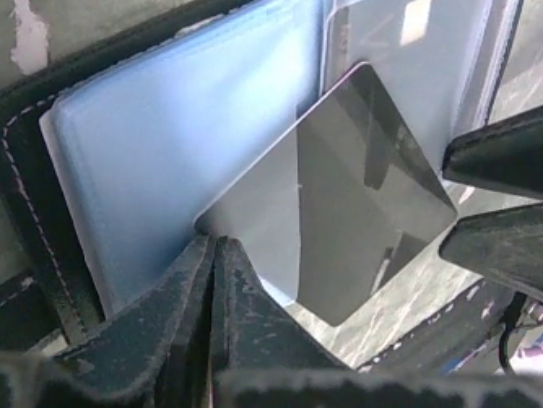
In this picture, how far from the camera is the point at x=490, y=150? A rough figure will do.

193mm

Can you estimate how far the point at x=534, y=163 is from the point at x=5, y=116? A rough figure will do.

154mm

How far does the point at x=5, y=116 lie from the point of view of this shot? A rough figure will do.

98mm

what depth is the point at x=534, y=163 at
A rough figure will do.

194mm

